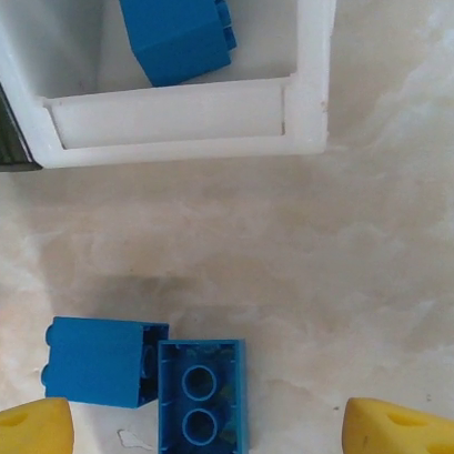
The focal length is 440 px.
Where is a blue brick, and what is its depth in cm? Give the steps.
Pixel: (102, 362)
Opposite edges: (99, 403), (108, 320)
Size in the image = √((108 − 99)² + (403 − 320)²) = 83 px
Actual size ≈ 3.1 cm
Distance from the camera = focal length × actual size / size in the image = 440 × 3.1 / 83 = 16.4 cm
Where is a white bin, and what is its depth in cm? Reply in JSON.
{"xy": [86, 107], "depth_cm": 16.8}
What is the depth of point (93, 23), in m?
0.216
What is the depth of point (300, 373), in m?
0.178
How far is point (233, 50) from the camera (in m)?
0.206
